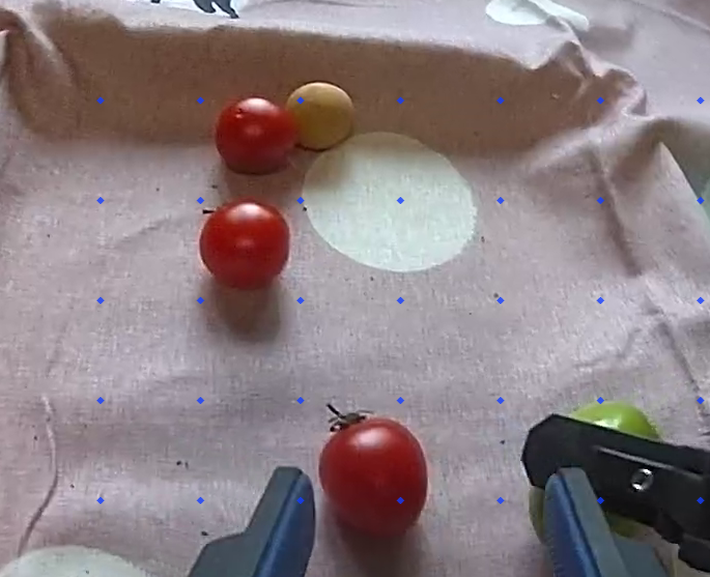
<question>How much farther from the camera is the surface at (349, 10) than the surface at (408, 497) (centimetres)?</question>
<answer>The surface at (349, 10) is farther by 15.6 cm.</answer>
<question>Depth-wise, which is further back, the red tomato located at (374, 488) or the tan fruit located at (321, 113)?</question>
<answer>The tan fruit is more distant.</answer>
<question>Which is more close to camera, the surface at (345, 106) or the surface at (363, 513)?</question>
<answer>The surface at (363, 513) is closer to the camera.</answer>
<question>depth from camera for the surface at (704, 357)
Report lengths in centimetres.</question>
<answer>19.0 cm.</answer>
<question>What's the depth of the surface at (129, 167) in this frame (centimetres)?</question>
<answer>It's about 21.9 cm away.</answer>
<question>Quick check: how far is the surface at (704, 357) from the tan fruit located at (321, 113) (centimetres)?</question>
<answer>Roughly 16.2 cm in a straight line.</answer>
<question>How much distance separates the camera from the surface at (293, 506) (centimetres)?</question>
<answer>It's roughly 10.2 cm from the lens.</answer>
